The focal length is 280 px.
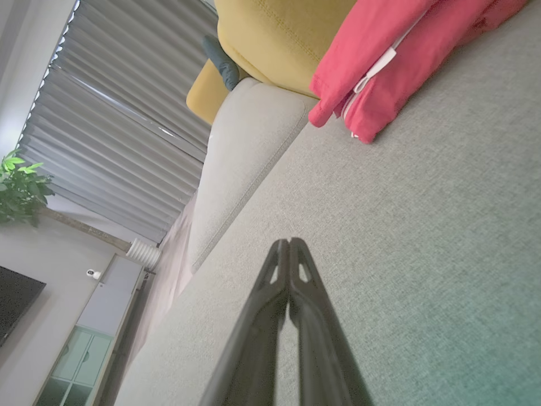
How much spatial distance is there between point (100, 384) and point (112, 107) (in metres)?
3.01

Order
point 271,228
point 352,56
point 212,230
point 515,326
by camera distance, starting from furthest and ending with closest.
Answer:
point 212,230 → point 271,228 → point 352,56 → point 515,326

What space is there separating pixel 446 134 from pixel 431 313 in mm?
114

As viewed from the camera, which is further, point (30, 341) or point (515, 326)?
point (30, 341)

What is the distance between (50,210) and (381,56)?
13.023ft

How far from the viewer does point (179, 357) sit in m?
0.34

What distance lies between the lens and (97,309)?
96.93 inches

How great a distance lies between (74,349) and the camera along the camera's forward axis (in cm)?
207.7

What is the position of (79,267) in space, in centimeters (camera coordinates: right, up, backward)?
(-204.8, -69.3, -300.1)

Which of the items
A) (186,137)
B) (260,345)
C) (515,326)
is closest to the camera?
(260,345)

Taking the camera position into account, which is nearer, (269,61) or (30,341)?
(269,61)

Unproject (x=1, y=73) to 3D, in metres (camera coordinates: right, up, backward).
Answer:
(-2.997, 1.449, -3.209)

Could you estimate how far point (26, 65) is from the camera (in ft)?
10.66

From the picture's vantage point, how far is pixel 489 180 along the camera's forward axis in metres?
0.14

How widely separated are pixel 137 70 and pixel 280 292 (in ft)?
13.15

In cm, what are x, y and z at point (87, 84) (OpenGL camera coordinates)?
(-213.8, 137.4, -341.2)

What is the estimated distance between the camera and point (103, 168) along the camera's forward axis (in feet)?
12.54

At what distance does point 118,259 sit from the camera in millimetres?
3096

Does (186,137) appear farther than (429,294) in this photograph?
Yes

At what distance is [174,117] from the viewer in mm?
3673

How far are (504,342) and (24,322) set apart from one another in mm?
3170

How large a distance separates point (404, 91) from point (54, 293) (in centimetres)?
334.8

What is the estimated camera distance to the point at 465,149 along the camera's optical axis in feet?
0.52
